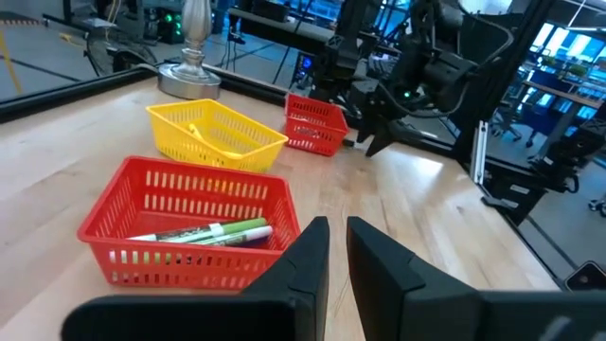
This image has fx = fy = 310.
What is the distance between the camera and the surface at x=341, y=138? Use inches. Approx. 20.9 in
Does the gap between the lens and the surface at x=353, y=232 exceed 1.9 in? Yes
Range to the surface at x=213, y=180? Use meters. Approx. 0.305 m
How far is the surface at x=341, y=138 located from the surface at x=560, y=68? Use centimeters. Approx. 483.7 cm
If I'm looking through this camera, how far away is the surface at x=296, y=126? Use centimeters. Approx. 52.0 cm
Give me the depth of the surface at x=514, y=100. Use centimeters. Approx. 434.0 cm
